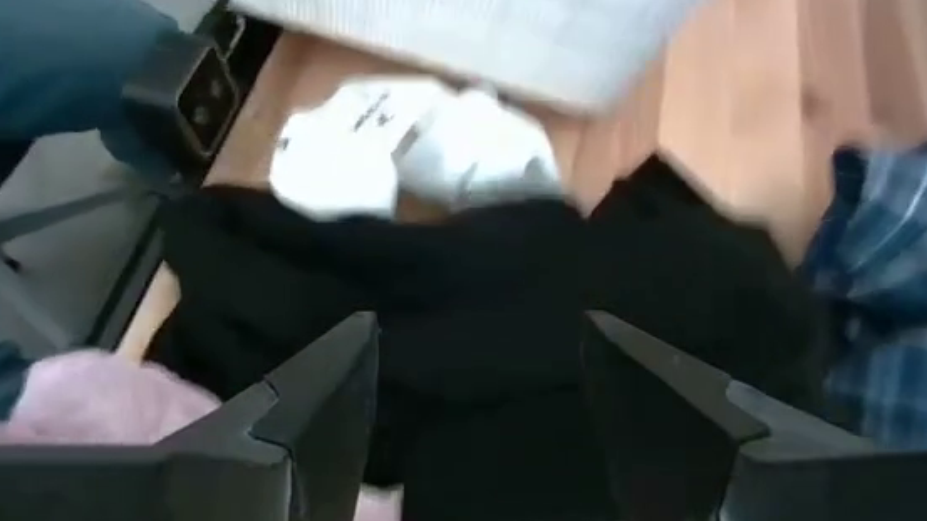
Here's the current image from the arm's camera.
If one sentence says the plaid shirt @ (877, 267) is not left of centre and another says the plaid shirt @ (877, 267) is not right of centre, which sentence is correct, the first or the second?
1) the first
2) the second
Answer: 1)
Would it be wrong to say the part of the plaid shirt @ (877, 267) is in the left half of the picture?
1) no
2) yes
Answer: 2)
